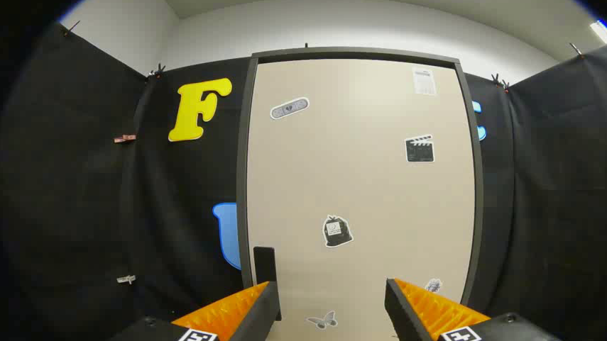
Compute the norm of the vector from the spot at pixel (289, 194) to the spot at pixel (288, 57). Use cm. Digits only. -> 24.2
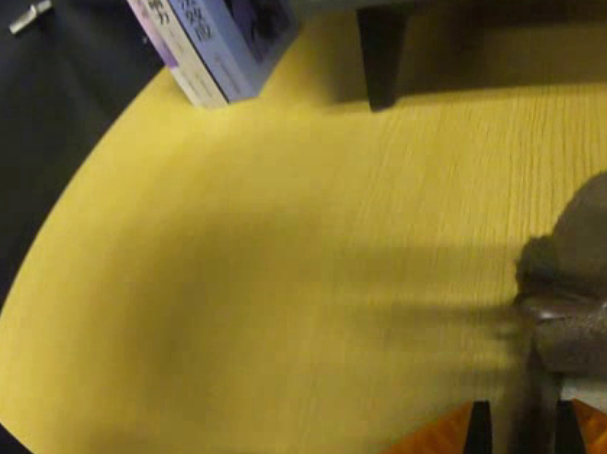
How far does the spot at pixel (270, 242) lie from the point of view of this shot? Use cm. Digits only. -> 31.4
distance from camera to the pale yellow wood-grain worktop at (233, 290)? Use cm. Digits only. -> 30.5
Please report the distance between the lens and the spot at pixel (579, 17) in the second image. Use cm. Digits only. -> 33.2
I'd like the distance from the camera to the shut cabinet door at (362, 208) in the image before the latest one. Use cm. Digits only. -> 27.2
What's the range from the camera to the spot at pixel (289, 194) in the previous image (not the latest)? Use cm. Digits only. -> 28.7
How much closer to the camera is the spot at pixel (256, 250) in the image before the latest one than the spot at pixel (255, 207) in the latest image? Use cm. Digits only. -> 6.1
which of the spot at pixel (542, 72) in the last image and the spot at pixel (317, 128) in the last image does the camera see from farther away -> spot at pixel (317, 128) in the last image
